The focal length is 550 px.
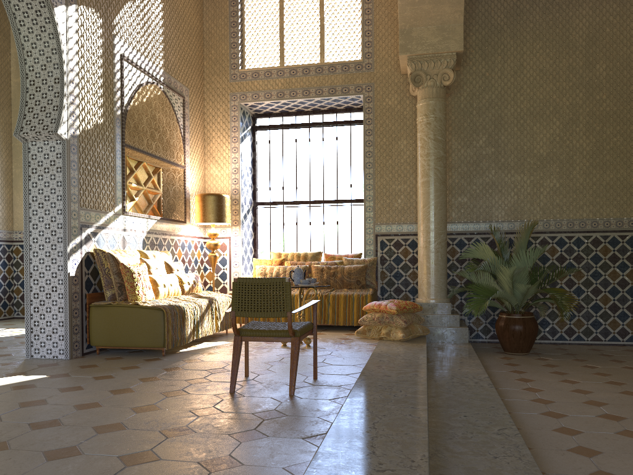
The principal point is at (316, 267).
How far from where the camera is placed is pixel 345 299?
1067cm

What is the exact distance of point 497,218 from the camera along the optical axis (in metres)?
11.4

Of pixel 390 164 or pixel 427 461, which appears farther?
pixel 390 164

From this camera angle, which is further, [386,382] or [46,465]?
[386,382]

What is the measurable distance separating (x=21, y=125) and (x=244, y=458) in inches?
247

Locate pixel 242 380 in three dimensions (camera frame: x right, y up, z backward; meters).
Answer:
(-0.85, -1.29, -6.29)

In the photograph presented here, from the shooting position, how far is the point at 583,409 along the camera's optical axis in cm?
631

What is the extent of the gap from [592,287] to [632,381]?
3.64m

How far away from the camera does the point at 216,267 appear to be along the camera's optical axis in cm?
1258

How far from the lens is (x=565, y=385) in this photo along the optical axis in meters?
7.54

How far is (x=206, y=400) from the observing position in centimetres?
541

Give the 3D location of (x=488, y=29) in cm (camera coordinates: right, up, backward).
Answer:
(356, 494, -1135)

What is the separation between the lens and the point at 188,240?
11.7m

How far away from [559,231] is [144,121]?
8.37 metres

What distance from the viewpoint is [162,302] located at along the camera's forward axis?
27.4 feet

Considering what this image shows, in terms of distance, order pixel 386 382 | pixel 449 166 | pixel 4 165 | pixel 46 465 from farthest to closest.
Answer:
pixel 4 165
pixel 449 166
pixel 386 382
pixel 46 465

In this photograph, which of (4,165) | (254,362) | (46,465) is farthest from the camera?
(4,165)

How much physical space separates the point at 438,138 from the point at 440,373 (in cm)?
516

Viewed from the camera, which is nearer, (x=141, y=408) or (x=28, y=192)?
(x=141, y=408)

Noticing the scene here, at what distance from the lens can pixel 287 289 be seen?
5.64m

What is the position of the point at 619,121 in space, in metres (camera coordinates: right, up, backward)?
(6.02, 2.92, -10.90)

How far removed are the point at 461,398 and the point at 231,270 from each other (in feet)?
24.4

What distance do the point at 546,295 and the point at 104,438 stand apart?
9.44m
